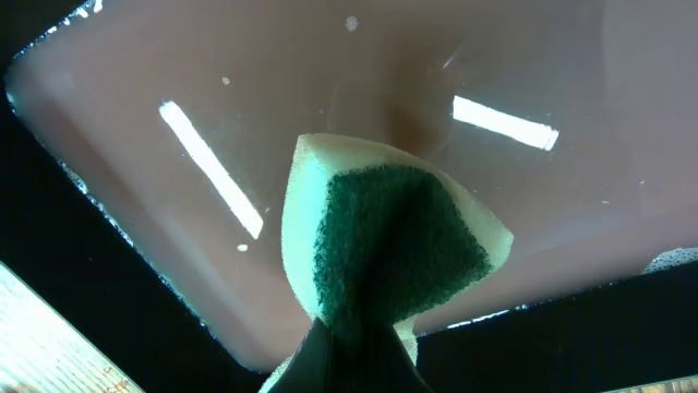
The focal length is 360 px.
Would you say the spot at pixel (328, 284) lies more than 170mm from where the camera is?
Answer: no
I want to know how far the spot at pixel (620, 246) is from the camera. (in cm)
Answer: 13.4
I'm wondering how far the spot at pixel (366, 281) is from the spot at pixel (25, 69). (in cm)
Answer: 14.0
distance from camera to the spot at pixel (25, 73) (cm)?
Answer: 12.4
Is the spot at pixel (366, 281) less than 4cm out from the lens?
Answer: no
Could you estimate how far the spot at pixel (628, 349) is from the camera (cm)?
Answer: 12.2
